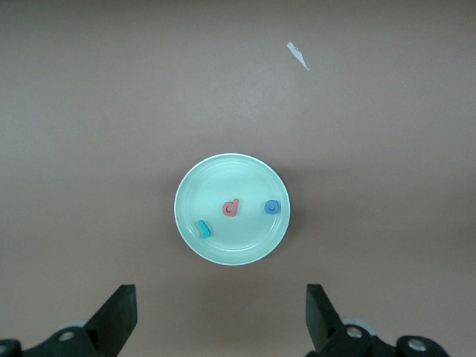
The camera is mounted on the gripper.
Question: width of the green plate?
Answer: 196 mm

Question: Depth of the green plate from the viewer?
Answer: 515 mm

